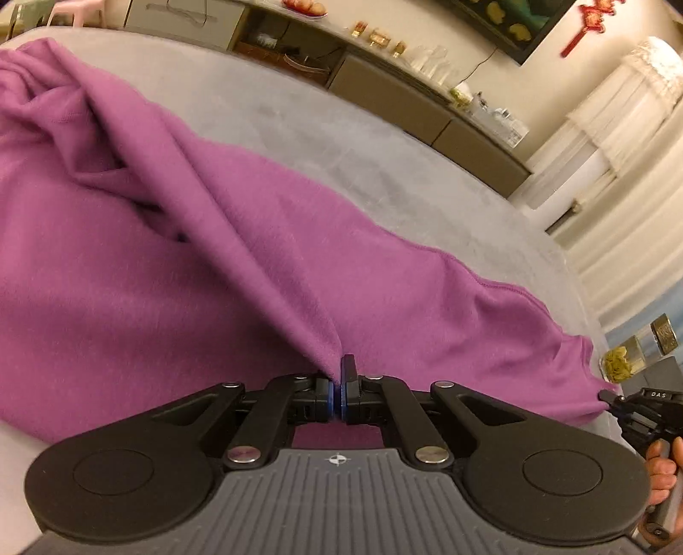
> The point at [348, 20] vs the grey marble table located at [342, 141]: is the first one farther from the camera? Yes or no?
Yes.
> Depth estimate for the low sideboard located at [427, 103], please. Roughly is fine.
4 feet.
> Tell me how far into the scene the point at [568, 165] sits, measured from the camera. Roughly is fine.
4 feet.
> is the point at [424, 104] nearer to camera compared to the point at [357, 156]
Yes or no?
No.
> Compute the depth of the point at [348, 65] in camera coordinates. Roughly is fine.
4 feet.
